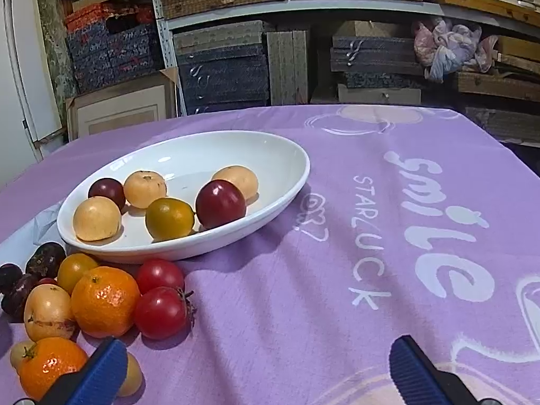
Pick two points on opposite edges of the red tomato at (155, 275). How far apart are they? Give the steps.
True size ≈ 3.2 cm
Edges: (136, 278), (182, 272)
Apparent size = √((182 - 136)² + (278 - 272)²) = 46 px
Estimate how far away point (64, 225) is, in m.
0.27
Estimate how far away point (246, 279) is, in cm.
22.9
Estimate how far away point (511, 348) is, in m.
0.15
